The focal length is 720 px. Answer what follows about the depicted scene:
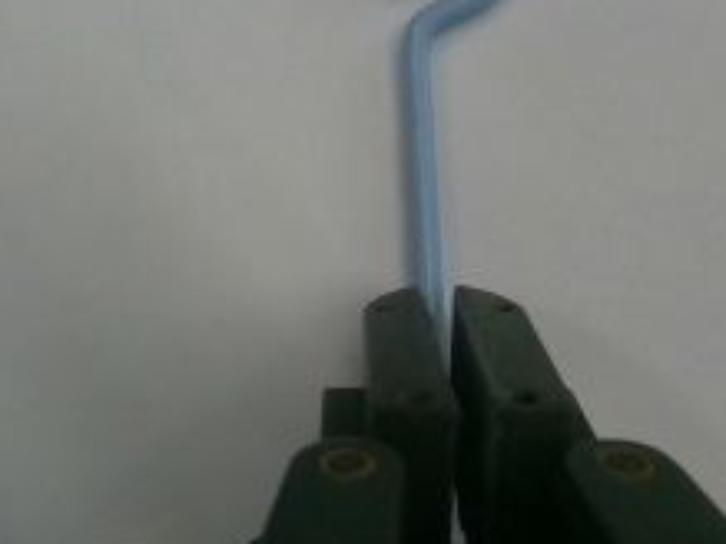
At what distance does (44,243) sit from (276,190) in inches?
1.51

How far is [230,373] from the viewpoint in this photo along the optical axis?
4.45 inches

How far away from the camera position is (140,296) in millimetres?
116

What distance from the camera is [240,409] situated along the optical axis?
4.40 inches

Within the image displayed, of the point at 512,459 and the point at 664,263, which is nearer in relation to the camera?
the point at 512,459

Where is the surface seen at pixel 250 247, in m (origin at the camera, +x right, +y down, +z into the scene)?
(-0.018, -0.004, 0.117)

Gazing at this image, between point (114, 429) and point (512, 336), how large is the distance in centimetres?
6.4

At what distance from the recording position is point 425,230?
0.116 m

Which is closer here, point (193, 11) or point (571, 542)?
point (571, 542)

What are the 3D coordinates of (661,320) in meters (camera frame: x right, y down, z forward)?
(0.048, 0.008, 0.115)

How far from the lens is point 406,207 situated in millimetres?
118

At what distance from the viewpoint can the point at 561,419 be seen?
2.88 inches

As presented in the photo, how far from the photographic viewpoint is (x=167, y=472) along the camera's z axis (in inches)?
4.32

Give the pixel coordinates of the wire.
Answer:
(425, 170)

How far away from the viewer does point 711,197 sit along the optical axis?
0.119 m

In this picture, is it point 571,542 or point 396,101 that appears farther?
point 396,101

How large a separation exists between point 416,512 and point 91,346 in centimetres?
6.4

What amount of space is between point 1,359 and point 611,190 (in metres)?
0.102
